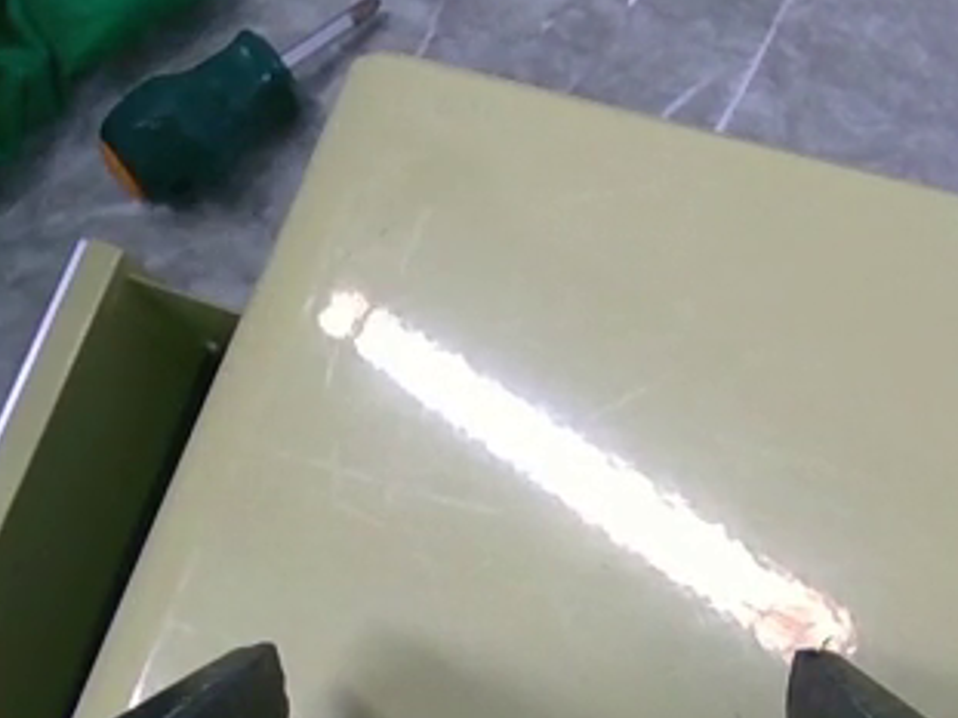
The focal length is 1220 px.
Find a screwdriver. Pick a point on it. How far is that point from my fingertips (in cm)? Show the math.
Where the fingertips would meet: pixel (528, 680), depth ≈ 14.9 cm
Screwdriver: pixel (189, 127), depth ≈ 35.5 cm
Ahead = object depth − fingertip depth = 35.5 − 14.9 = 20.6 cm
Right of the fingertips ≈ -10.7 cm
Down from the fingertips ≈ -13.7 cm
Distance = √(ahead² + right² + down²) = √(20.6² + (-10.7)² + (-13.7)²) = 27.0 cm
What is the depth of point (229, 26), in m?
0.39
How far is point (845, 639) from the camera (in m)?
0.15
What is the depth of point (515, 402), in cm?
16.4
